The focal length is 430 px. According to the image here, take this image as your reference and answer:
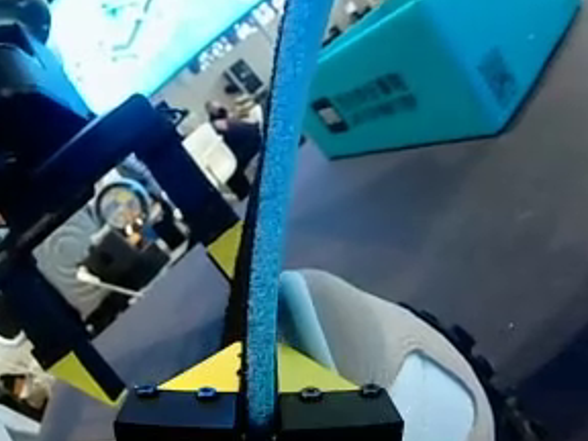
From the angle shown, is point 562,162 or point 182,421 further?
point 562,162

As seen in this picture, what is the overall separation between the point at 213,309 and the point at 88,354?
0.317 metres

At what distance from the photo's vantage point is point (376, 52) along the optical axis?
40.1cm

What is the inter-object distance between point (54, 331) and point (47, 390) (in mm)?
3873

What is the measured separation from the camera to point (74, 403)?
546 mm

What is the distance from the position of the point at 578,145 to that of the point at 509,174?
0.062 metres

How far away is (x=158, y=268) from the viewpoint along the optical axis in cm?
262.3

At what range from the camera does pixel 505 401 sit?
164 millimetres

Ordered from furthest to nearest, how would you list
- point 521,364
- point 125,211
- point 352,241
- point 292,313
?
point 125,211, point 352,241, point 521,364, point 292,313

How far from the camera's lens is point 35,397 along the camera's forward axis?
3.069 meters

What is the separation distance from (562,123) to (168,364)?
1.502 feet

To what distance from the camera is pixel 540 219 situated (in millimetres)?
240

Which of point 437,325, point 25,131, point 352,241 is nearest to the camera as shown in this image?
point 25,131

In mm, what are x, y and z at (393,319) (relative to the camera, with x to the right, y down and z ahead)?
(29, 29, 122)

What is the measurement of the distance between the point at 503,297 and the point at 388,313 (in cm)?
13.1

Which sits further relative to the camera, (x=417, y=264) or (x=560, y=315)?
(x=417, y=264)

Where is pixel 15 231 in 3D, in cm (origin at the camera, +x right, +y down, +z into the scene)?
(-13.4, 0.8, 17.7)

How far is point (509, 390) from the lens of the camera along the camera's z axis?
169 millimetres

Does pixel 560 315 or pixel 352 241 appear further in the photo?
pixel 352 241

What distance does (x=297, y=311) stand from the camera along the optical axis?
0.393 ft

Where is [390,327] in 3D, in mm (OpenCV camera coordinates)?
(28, 31, 119)

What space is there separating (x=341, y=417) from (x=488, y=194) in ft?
0.887

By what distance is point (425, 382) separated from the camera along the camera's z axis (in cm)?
10.8
